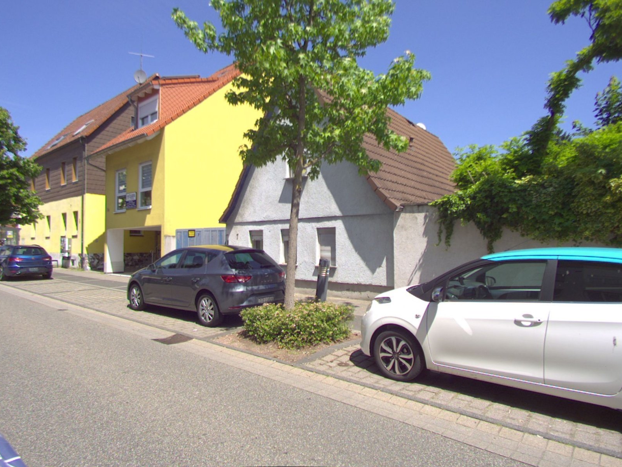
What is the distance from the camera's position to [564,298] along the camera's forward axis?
3.54 m

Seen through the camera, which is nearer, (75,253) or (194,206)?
(194,206)

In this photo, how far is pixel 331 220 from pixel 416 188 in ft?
9.61

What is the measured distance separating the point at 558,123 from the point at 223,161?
1312cm

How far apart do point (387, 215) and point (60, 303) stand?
8444mm

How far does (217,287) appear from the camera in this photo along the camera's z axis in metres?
6.68

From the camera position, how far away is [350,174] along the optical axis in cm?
1004

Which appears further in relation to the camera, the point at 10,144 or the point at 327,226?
the point at 10,144

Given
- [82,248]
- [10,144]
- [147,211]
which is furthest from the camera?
[82,248]

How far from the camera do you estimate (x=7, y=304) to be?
901 centimetres

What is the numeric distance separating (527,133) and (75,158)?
73.3 ft

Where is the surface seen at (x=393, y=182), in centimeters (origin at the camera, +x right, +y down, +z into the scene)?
(213, -128, 1021)

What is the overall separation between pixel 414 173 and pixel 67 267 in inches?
779

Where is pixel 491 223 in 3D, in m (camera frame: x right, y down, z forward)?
(3.53, -0.18, 7.84)

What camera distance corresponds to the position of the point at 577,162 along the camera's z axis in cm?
728

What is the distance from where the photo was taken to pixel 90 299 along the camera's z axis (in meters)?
9.93

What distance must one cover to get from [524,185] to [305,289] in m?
5.98

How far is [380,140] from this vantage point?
6489mm

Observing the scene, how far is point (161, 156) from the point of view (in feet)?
50.0

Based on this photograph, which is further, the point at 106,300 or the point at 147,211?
the point at 147,211

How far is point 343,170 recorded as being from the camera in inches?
400

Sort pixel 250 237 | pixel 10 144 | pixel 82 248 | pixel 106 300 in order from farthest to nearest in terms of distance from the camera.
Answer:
pixel 82 248 → pixel 10 144 → pixel 250 237 → pixel 106 300

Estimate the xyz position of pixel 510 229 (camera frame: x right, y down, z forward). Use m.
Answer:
(3.84, -0.08, 7.73)
